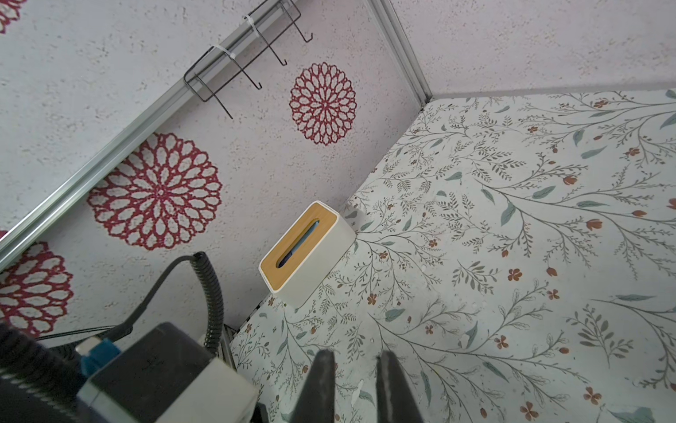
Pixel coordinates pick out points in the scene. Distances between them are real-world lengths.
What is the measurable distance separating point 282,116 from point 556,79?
538 millimetres

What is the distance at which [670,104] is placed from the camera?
35.4cm

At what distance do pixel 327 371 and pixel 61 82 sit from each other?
612mm

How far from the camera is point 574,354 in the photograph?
10.92 inches

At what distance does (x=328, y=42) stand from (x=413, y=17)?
7.85 inches

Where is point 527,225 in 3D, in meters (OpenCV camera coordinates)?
(0.254, 0.017, 0.380)

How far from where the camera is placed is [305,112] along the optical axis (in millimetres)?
666

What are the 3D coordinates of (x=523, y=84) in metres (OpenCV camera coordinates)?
(0.376, -0.241, 0.567)

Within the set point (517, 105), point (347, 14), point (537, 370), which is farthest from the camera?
point (347, 14)

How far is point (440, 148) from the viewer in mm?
594

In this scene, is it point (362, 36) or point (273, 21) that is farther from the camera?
point (362, 36)

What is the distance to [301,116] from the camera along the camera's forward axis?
2.180ft

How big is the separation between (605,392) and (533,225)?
184mm

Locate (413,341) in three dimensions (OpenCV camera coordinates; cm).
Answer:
(9.9, 15.7, 38.8)

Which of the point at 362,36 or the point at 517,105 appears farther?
the point at 362,36

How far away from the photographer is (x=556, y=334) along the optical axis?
0.970 feet

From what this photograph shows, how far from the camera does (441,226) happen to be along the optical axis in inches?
18.57

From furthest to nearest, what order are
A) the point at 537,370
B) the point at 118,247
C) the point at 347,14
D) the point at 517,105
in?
the point at 347,14
the point at 118,247
the point at 517,105
the point at 537,370

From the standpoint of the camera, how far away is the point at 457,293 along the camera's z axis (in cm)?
38.9

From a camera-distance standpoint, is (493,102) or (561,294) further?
(493,102)

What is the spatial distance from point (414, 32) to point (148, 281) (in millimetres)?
758

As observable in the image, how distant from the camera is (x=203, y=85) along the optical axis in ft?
1.75

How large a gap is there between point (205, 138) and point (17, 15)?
0.27m
